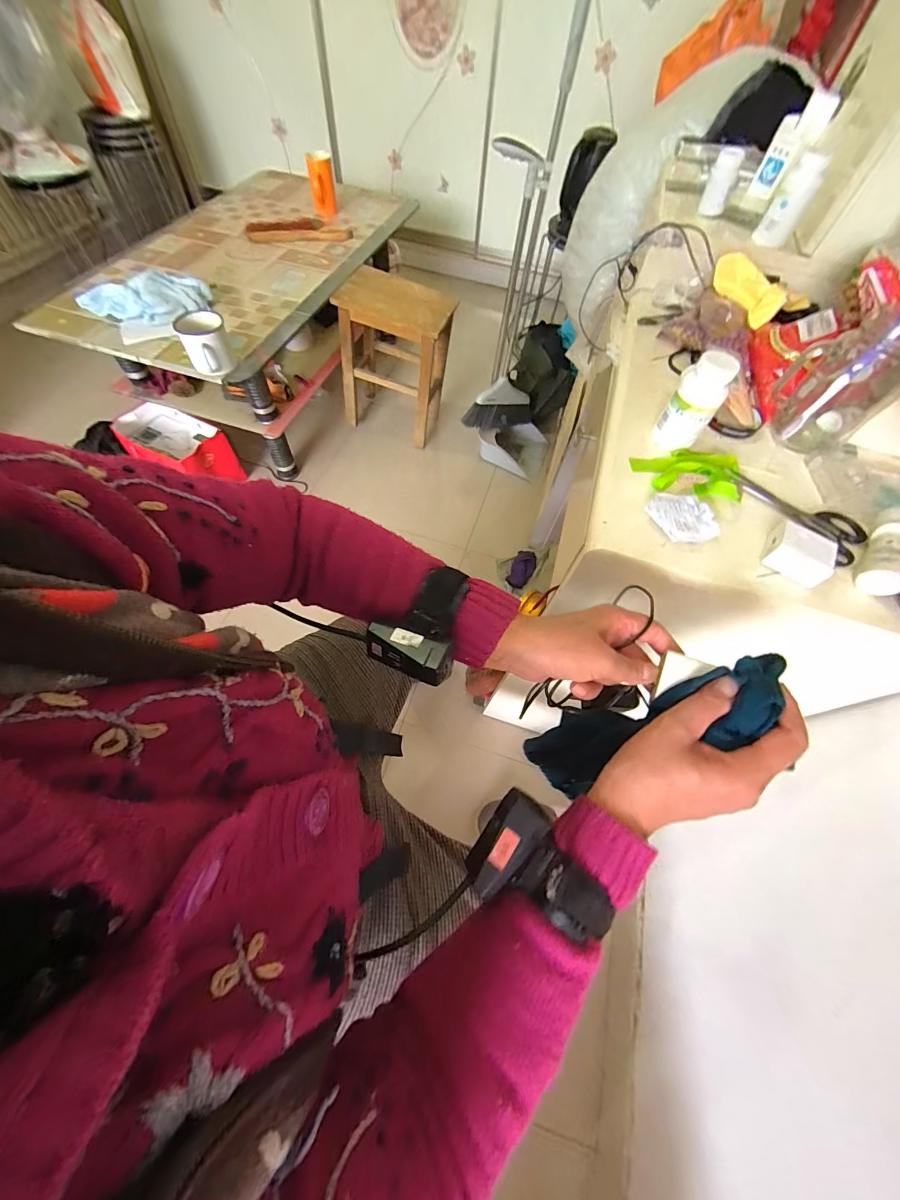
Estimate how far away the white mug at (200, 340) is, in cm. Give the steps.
Opposite edges: (190, 312), (224, 377)
Real size ≈ 17.6 cm
Apparent size = √((224 - 190)² + (377 - 312)²) = 73 px
Focal length ≈ 400 px
Distance from the camera = focal length · real size / apparent size = 400 · 17.6 / 73 = 96.4 cm
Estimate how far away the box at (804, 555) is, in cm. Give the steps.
Opposite edges: (767, 540), (834, 572)
Real size ≈ 7.6 cm
Apparent size = √((834 - 767)² + (572 - 540)²) = 74 px
Distance from the camera = focal length · real size / apparent size = 400 · 7.6 / 74 = 41.1 cm
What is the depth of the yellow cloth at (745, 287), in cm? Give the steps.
Opposite edges: (717, 259), (775, 316)
Real size ≈ 12.2 cm
Apparent size = √((775 - 717)² + (316 - 259)²) = 81 px
Distance from the camera = focal length · real size / apparent size = 400 · 12.2 / 81 = 60.2 cm
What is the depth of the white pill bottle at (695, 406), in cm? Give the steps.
Opposite edges: (723, 350), (670, 451)
Real size ≈ 13.0 cm
Apparent size = √((723 - 670)² + (451 - 350)²) = 114 px
Distance from the camera = focal length · real size / apparent size = 400 · 13.0 / 114 = 45.6 cm
